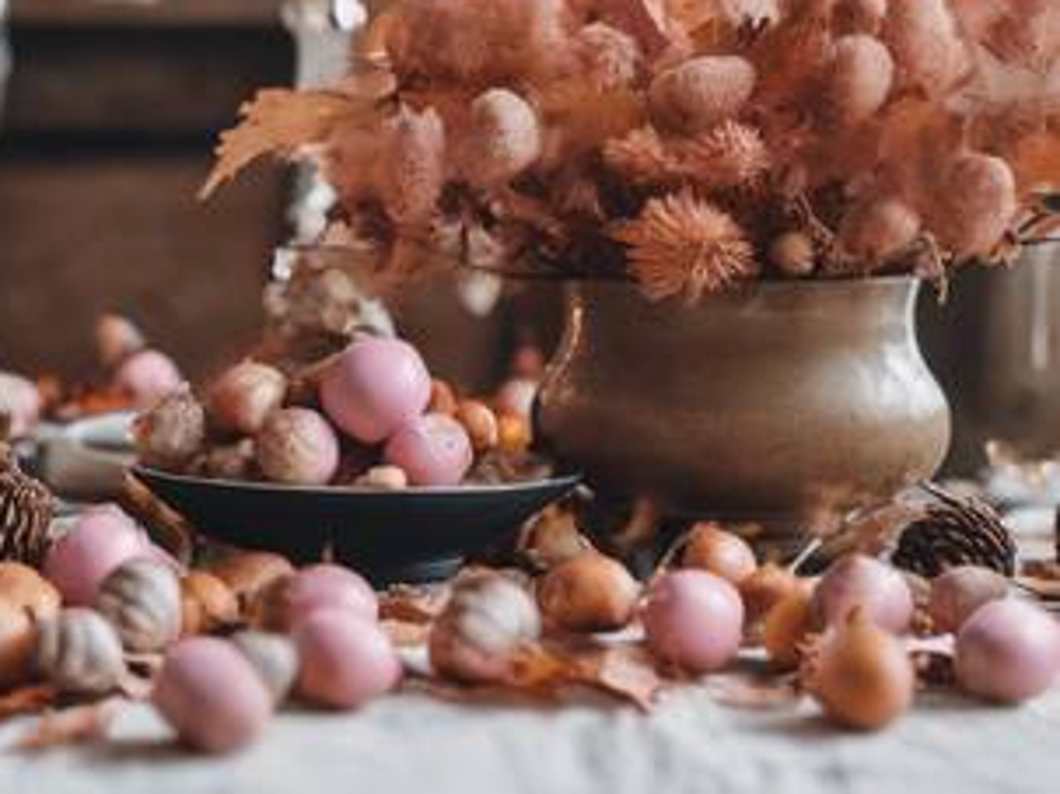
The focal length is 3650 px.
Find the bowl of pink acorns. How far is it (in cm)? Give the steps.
Position in the image: (348, 463)
Endpoints: (138, 442), (575, 484)
Size in pixels = sqrt((575 - 138)**2 + (484 - 442)**2) = 439 px
Real size ~ 16.7 cm
Distance from the camera = focal length * real size / size in pixels = 3650 * 16.7 / 439 = 138.8 cm
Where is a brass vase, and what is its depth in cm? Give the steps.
Position in the image: (746, 400)
Endpoints: (540, 393), (949, 410)
Size in pixels = sqrt((949 - 540)**2 + (410 - 393)**2) = 409 px
Real size ~ 16.2 cm
Distance from the camera = focal length * real size / size in pixels = 3650 * 16.2 / 409 = 144.6 cm
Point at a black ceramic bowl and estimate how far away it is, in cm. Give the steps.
Position in the image: (358, 519)
Endpoints: (134, 473), (564, 494)
Size in pixels = sqrt((564 - 134)**2 + (494 - 473)**2) = 431 px
Real size ~ 16.4 cm
Distance from the camera = focal length * real size / size in pixels = 3650 * 16.4 / 431 = 138.9 cm
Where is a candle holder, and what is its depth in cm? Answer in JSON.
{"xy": [320, 57], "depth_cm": 186.5}
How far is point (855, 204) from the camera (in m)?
1.407
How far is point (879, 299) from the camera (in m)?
1.439
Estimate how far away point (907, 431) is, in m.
1.451
